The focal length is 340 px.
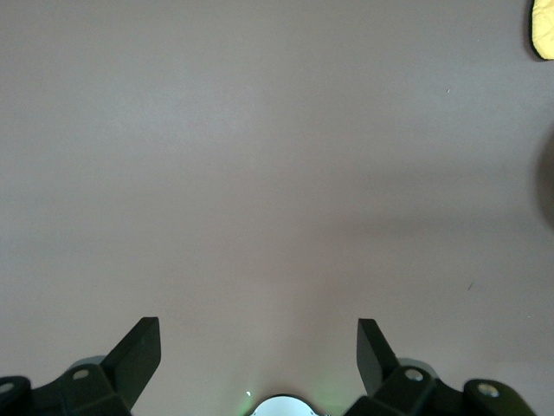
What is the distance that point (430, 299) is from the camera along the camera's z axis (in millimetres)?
673

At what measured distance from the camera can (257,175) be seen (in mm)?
631

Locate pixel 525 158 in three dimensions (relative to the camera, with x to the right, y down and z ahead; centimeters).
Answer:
(45.0, -9.8, 60.8)

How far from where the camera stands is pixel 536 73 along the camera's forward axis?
57.7 cm

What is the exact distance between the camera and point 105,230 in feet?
2.19

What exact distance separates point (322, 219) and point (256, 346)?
0.31m

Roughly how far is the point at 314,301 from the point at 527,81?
0.56 m

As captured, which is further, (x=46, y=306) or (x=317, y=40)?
(x=46, y=306)

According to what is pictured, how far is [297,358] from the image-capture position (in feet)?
2.34

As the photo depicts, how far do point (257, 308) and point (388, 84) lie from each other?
495 mm

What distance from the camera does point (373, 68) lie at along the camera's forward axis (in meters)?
0.58

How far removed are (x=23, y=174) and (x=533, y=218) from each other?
986 millimetres

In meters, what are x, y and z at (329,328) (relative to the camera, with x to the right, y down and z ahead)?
(0.103, 0.241, 0.694)

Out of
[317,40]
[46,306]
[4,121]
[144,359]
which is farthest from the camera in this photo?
[46,306]

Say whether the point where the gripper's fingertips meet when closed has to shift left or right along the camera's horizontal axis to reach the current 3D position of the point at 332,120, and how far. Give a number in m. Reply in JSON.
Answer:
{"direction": "right", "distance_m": 0.106}

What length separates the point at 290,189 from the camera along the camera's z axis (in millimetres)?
634

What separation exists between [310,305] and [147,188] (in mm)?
397

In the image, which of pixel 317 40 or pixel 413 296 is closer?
pixel 317 40

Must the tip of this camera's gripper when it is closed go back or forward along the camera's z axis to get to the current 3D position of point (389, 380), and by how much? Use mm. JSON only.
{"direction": "back", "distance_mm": 60}

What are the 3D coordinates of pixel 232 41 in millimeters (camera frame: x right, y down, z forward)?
(-83, -297, 582)

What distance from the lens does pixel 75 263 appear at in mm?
685

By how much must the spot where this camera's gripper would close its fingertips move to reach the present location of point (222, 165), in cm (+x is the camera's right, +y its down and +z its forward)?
(-9.8, -14.8, 46.5)

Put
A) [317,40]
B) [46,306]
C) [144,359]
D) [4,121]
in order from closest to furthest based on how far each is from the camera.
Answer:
[144,359] < [317,40] < [4,121] < [46,306]

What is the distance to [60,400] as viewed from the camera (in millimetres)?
96

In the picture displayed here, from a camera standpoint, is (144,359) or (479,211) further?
(479,211)

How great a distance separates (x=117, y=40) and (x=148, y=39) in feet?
0.19

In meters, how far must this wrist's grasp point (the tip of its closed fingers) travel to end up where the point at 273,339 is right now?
0.58
